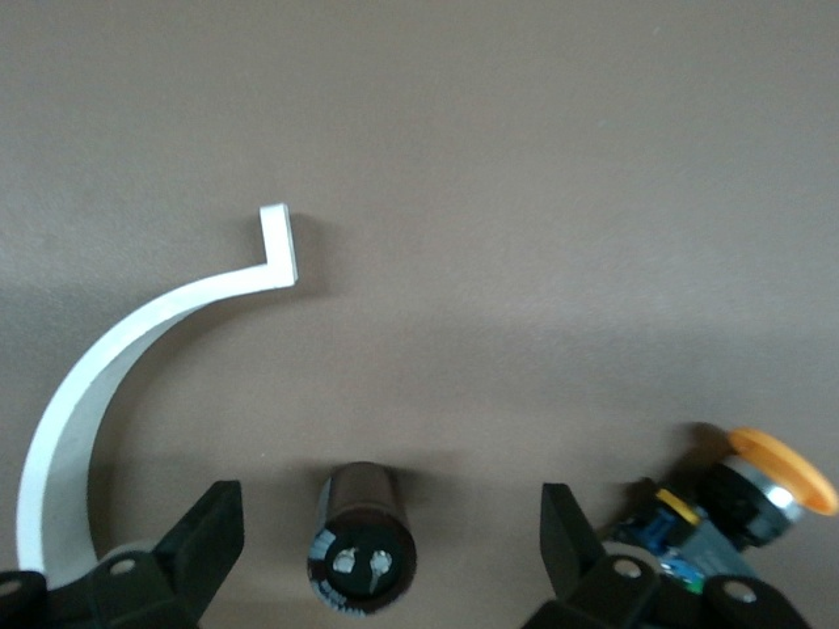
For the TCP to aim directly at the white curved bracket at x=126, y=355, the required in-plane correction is 7.8 cm to the left and 5.3 cm up.
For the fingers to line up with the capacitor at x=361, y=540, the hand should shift 0.6 cm to the left.
